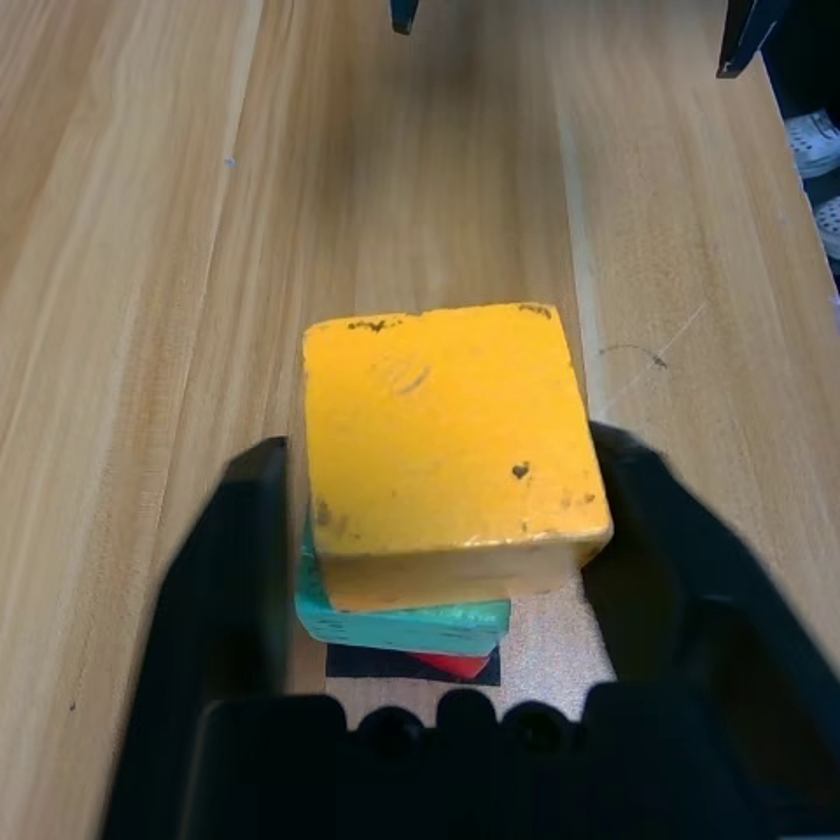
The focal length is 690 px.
> The yellow block less wide than 6cm? Answer yes or no.
Yes
> What's the camera depth reading for the yellow block? Report lengths in cm. Just the number.
10.1
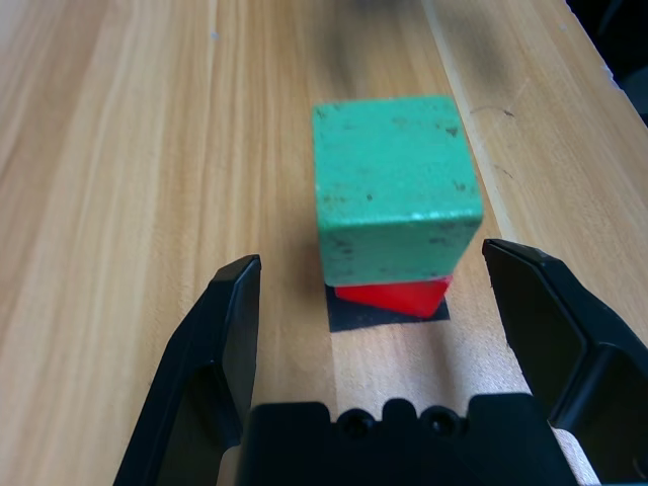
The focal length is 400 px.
> The green block at column 395, row 186 less wide than 2cm? Answer yes or no.
No
> What's the camera depth reading for the red block at column 394, row 296? Report lengths in cm. Just the number.
15.0
